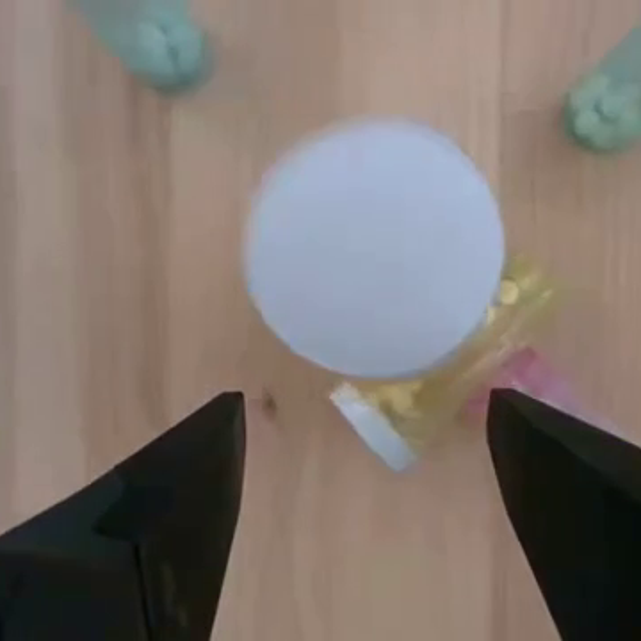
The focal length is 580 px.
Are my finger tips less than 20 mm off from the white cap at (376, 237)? no
